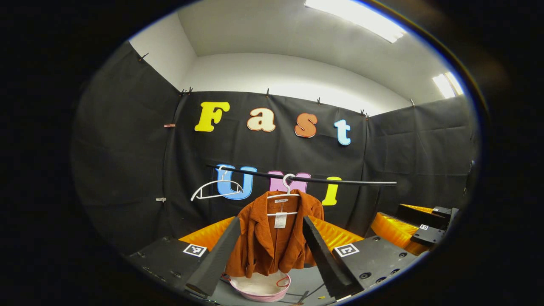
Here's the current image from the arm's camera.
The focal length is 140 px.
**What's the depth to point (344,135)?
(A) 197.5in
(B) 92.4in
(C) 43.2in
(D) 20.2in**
(C)

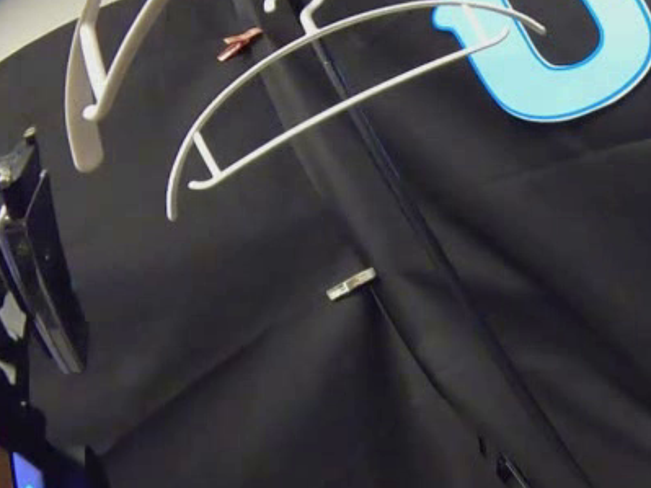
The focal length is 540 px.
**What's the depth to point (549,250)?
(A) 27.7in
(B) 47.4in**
(A)

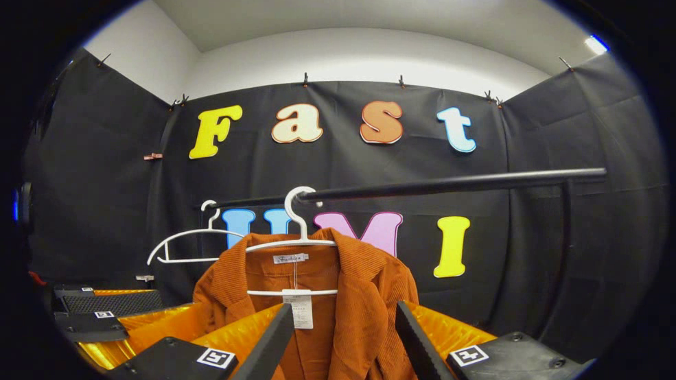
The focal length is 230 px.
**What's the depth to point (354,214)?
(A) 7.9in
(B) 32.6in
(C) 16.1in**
(B)

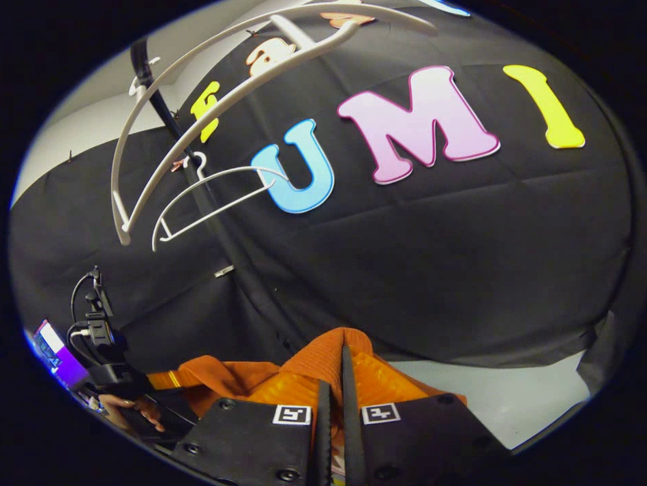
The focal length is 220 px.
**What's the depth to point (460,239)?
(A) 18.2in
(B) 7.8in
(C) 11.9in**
(A)

